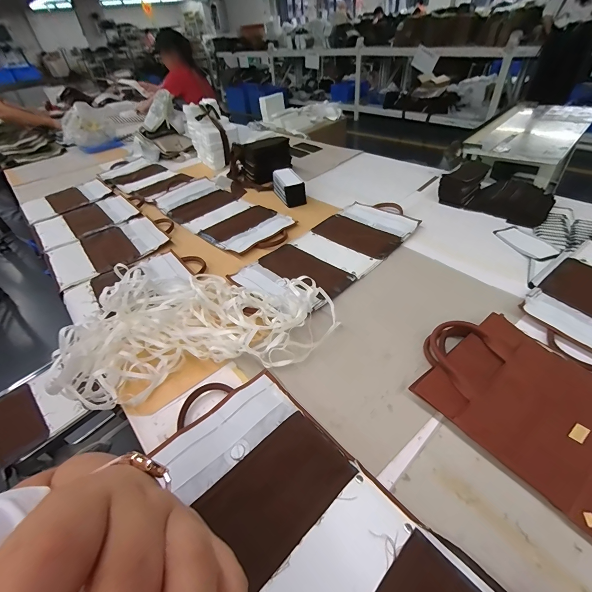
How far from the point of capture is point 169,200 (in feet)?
3.649

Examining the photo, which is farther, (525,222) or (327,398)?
(525,222)

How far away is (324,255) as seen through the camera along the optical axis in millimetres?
829

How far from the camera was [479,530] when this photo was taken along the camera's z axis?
359 millimetres

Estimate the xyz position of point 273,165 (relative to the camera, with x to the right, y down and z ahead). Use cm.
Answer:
(-8.6, -50.7, 118.3)

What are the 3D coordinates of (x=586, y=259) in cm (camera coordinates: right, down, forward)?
(63.0, -7.9, 66.0)

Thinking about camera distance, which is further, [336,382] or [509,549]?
[336,382]

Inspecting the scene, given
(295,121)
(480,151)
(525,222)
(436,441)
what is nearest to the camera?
(436,441)

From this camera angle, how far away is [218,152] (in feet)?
4.361

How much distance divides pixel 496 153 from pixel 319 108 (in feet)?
4.297

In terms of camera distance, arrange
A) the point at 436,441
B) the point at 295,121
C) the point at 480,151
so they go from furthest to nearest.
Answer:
1. the point at 295,121
2. the point at 480,151
3. the point at 436,441

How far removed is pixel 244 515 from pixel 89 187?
4.578 feet

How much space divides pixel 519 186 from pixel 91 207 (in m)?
1.453

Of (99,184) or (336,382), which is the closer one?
(336,382)

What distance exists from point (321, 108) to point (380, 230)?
1425mm

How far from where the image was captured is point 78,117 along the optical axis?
1759mm

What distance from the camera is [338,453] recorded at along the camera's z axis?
1.418 feet

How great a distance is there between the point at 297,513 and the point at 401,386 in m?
0.250

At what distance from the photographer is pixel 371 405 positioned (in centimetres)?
49.1

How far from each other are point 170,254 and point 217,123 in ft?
2.485

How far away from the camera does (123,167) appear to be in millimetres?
1450

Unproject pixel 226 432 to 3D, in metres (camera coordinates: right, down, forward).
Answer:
(-0.106, 0.209, 0.465)

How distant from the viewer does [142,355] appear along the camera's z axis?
58.3cm
